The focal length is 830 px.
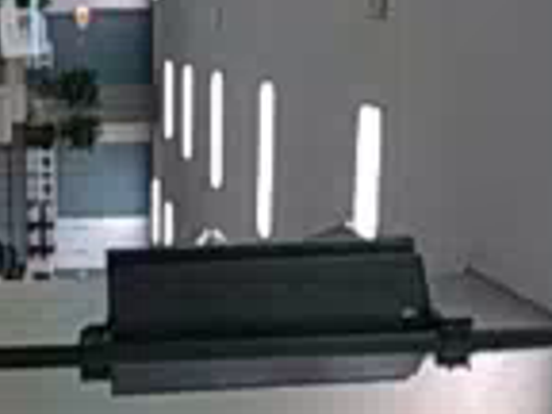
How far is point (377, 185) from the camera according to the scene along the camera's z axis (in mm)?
4648

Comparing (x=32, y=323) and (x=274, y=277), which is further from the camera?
(x=32, y=323)

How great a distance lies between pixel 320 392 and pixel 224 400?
0.303 meters

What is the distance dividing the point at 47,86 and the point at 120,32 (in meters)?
1.223

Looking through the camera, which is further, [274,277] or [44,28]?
[44,28]

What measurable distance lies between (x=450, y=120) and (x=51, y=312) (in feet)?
6.376

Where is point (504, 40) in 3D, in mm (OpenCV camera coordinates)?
(822, -623, 3318)

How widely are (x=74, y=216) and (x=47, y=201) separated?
1.416 ft

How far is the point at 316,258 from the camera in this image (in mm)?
1917

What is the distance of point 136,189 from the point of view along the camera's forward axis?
11212 mm

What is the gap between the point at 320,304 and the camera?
6.155ft

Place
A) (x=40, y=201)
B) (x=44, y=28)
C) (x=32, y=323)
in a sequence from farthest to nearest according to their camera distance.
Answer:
(x=40, y=201), (x=44, y=28), (x=32, y=323)

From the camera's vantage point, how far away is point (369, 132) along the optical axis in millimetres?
4743

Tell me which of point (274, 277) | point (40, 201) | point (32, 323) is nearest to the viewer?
point (274, 277)

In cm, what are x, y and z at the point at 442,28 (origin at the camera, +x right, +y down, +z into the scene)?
(69.9, -77.9, 383.0)

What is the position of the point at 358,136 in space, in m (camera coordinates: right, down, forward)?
(0.443, -0.407, 4.958)

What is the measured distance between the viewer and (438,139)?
153.69 inches

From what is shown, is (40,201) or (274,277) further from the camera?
(40,201)

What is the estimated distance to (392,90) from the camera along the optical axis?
14.571 feet

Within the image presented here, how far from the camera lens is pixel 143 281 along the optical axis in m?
1.811

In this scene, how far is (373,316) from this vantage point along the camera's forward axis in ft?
6.215

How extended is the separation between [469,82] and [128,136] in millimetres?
8027

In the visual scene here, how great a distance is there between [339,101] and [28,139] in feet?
21.860
